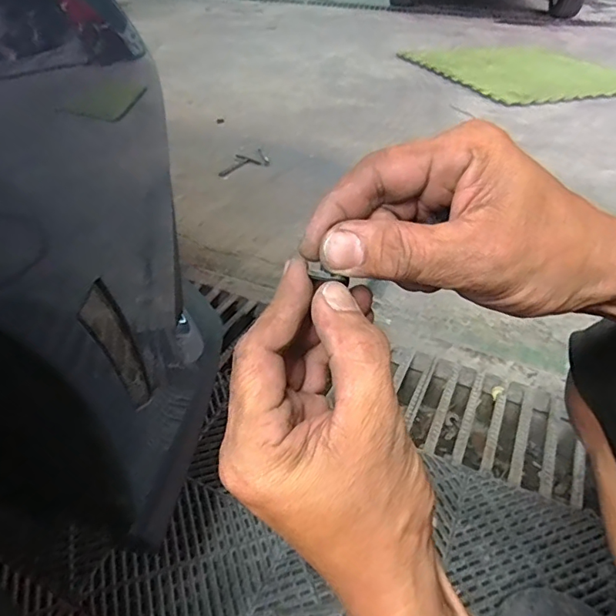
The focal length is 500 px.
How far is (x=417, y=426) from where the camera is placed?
1.032 meters

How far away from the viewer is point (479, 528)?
2.262ft

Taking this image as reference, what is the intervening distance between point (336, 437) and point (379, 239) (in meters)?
0.082

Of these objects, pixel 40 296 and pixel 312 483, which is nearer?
pixel 312 483

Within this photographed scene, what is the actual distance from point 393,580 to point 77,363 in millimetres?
393

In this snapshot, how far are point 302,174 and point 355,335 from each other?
1.442m

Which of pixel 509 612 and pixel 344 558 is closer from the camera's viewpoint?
pixel 344 558

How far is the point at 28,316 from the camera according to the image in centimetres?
45.9

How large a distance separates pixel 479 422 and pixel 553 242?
856 mm

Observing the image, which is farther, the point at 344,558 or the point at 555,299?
the point at 555,299

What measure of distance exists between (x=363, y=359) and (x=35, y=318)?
1.264 ft

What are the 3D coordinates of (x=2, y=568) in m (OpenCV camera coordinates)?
(-0.384, 0.328, 0.631)

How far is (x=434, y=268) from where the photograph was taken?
0.205 meters

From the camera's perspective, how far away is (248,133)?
1812 mm

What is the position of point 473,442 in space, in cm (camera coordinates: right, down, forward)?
(32.5, 26.3, 98.3)

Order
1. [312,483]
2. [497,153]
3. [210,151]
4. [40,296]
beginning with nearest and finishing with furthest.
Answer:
[312,483], [497,153], [40,296], [210,151]

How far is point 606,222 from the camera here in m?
0.218

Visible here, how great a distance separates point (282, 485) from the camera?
184mm

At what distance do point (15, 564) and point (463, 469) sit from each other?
2.024 ft

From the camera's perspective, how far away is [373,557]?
7.46 inches

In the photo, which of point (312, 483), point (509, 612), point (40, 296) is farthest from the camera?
point (509, 612)

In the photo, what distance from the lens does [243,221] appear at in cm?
130.7

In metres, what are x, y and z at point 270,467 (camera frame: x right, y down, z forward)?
(-0.014, 0.059, 0.185)
